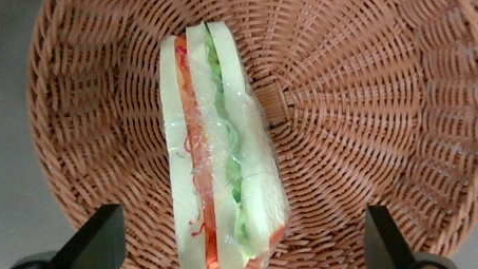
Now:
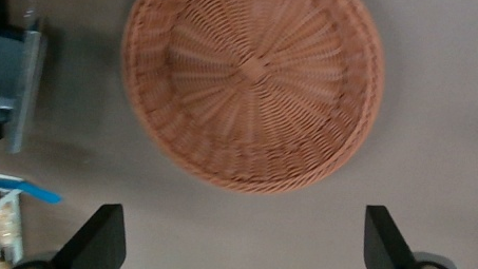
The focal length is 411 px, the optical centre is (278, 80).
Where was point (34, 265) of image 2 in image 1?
on the gripper
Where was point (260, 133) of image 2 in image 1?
hidden
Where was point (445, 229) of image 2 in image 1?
out of view
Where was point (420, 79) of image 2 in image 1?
out of view
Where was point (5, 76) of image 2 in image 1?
out of view
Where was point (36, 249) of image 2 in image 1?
out of view
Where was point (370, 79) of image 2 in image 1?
[473, 194]
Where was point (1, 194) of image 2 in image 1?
out of view
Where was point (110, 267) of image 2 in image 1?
on the gripper
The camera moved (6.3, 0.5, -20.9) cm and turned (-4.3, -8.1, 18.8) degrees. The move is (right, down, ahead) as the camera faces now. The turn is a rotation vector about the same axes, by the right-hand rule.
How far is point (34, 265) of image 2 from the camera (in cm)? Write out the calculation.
Same point in image 1: it moves with the camera, so can't triangulate
Depth ≈ 10.8 cm
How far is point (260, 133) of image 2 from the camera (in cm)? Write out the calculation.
Same point in image 1: hidden, so can't triangulate
Depth ≈ 51.8 cm
